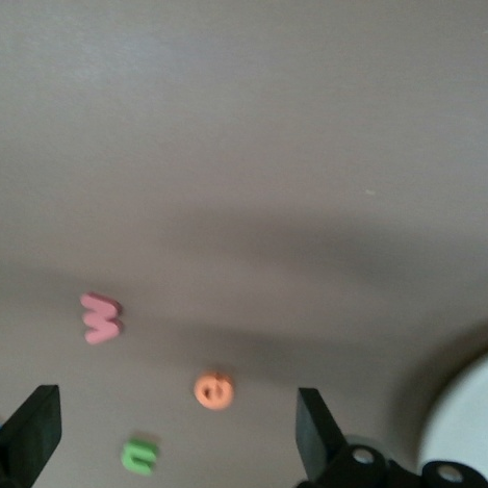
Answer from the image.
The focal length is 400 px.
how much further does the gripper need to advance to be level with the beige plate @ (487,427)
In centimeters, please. Approx. 10.8 centimetres.
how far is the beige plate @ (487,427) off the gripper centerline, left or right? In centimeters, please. 20.9 centimetres right.
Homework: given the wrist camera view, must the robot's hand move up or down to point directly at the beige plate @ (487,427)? Down.
